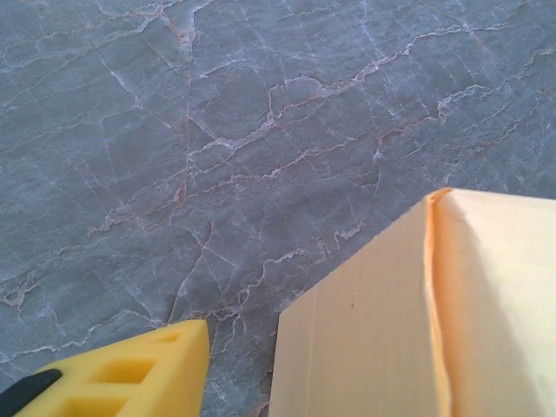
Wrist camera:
depth of point <484, 59>
[centimeters] Digits only. 20.1
The paper box seen at <391, 330> from point <268, 293>, distance (centimeters)? Digits only. 8.0
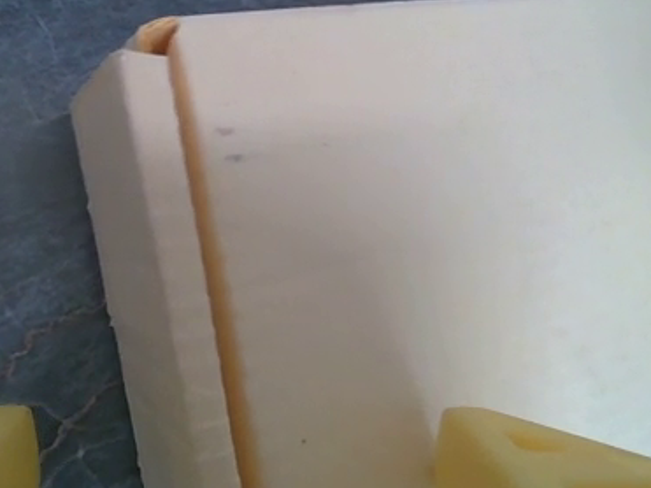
depth of the box seen at <462, 253>
[centimeters] Digits only. 10.7
The box seen at <462, 253> from point <93, 97>, distance (centimeters)? Digits only. 5.9
